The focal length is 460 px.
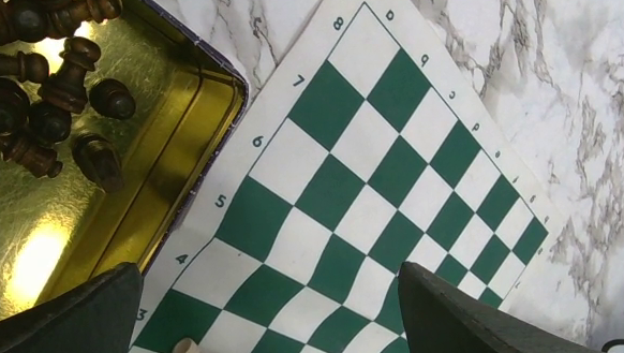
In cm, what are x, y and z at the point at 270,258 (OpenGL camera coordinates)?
(-2.4, -4.8, -26.7)

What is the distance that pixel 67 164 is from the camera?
0.635 ft

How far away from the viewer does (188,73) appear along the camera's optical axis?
207 millimetres

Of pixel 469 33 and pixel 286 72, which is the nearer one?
pixel 286 72

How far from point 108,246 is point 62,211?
0.081 ft

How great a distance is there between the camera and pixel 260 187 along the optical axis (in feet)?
0.82

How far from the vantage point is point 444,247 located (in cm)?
35.3

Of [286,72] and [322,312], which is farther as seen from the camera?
[322,312]

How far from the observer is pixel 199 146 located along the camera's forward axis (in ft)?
0.60

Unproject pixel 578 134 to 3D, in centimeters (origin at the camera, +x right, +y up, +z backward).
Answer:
(22.8, 3.5, -41.0)

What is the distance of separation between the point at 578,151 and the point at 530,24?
14.5 centimetres

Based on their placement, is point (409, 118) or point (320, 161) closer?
point (320, 161)

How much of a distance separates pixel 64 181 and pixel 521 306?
419 millimetres

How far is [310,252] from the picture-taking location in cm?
28.1

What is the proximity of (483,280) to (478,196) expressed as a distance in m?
0.08

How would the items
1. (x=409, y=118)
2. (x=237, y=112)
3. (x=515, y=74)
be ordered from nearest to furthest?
(x=237, y=112) → (x=409, y=118) → (x=515, y=74)

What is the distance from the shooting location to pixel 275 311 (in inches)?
11.06

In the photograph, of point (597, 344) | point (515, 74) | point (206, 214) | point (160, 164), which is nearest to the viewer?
point (160, 164)

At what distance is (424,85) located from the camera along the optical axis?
0.969ft

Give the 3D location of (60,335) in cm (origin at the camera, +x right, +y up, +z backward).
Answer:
(-5.2, -3.3, -9.1)

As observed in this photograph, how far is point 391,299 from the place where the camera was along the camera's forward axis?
33.7cm

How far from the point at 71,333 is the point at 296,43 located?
18.1 cm

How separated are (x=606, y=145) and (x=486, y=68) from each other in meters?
0.20
